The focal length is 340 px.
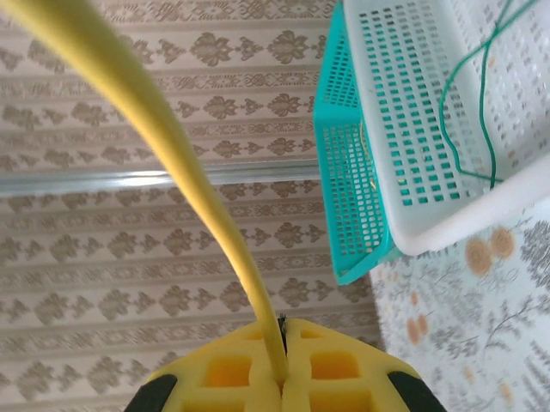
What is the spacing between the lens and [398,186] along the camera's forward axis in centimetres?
31.7

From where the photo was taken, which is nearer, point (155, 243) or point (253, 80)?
point (253, 80)

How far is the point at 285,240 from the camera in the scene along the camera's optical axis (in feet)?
2.705

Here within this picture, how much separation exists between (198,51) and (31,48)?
271 millimetres

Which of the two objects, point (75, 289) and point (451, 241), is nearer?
point (451, 241)

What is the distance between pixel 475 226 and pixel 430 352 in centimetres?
34.6

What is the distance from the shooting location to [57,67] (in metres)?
0.582

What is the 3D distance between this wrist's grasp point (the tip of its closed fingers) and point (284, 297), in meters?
0.690

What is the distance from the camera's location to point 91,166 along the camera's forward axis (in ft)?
2.760

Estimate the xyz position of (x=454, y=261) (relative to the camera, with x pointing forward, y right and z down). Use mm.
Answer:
(394, 209, 66)

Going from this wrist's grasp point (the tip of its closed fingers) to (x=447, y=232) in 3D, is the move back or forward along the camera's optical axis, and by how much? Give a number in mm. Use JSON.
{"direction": "forward", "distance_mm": 123}

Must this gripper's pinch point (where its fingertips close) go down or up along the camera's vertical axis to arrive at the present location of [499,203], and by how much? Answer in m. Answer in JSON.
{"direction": "up", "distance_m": 0.037}

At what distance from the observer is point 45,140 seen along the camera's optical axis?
741 millimetres

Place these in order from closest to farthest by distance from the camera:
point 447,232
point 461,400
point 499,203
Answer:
point 499,203, point 447,232, point 461,400

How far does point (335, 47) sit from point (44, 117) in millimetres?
596

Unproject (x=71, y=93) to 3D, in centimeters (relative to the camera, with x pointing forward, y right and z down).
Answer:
(63.7, -39.5, -21.5)

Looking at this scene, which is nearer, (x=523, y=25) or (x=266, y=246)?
(x=523, y=25)

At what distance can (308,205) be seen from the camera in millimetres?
871

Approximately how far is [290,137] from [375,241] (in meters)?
0.362

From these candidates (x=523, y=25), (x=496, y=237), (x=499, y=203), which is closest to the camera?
(x=499, y=203)

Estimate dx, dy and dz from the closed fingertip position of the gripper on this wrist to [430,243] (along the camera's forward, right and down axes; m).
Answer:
(0.149, 0.110, -0.008)

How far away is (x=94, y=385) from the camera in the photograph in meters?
0.670

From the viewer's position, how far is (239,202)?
868 mm

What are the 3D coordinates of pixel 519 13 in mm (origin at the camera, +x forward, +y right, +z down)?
(273, 199, -158)

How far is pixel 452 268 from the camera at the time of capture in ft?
1.310

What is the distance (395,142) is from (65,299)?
771 millimetres

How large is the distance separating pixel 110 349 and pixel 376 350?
78.2cm
